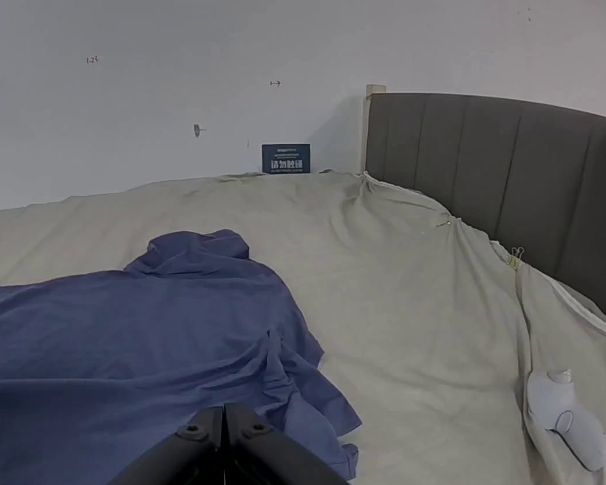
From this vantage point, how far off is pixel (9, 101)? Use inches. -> That's 29.7 inches.
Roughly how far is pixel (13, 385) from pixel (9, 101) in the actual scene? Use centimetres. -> Roughly 109.8 centimetres.
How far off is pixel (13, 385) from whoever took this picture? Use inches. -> That's 8.6 inches.
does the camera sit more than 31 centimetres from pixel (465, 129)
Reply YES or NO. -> YES
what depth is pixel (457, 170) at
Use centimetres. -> Close to 70.2 centimetres.
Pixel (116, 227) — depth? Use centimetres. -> Depth: 63.2 centimetres.
